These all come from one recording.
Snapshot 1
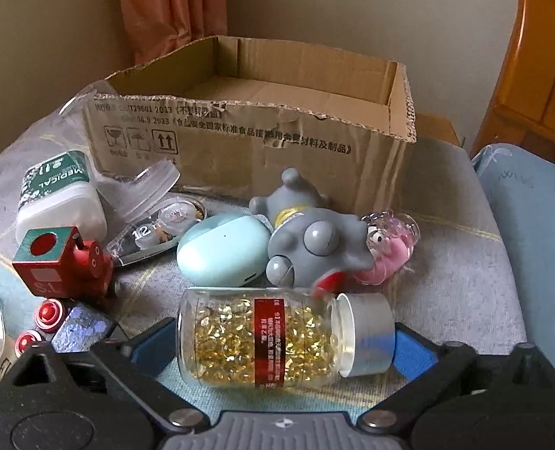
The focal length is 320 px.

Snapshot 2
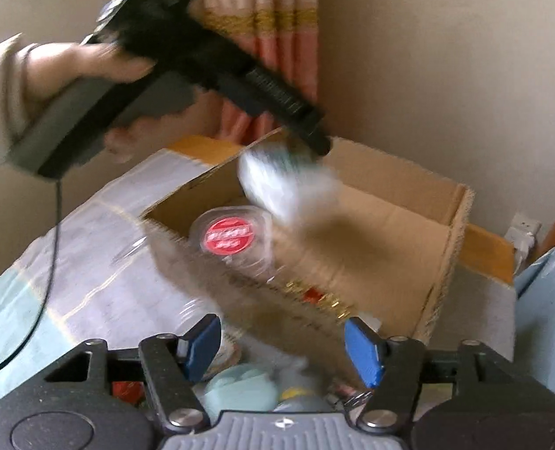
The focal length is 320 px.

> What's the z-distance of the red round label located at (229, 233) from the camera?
0.292 m.
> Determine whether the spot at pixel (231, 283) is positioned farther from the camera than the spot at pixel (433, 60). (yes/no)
No.
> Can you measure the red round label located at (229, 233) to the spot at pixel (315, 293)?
0.097 m.
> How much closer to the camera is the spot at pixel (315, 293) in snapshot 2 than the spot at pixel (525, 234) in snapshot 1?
0.158 m.
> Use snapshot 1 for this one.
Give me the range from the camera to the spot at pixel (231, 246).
0.184 m.
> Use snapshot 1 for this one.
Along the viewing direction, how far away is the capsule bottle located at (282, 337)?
0.122 m.
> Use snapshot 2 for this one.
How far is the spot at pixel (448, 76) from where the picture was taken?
0.689 m.
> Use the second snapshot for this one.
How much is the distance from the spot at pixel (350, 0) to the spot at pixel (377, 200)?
0.663 m.
